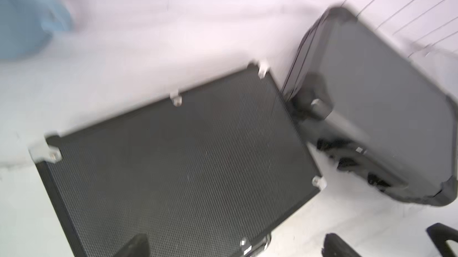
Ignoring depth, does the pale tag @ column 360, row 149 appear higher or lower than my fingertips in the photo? higher
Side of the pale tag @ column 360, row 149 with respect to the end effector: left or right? right
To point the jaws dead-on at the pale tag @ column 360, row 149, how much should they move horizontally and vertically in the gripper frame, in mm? right 195 millimeters and down 54 millimeters
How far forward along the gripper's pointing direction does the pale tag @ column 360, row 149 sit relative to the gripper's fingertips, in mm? 172 millimeters
